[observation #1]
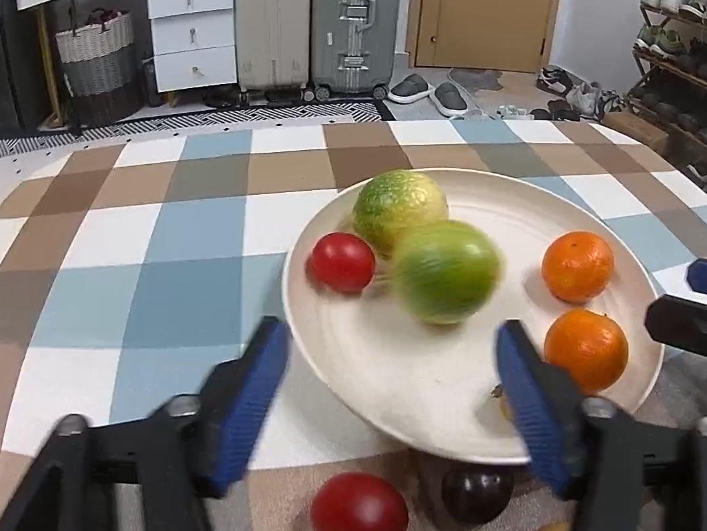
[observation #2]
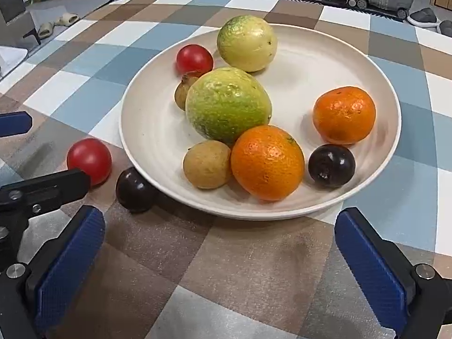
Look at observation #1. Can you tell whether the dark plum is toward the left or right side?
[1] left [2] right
2
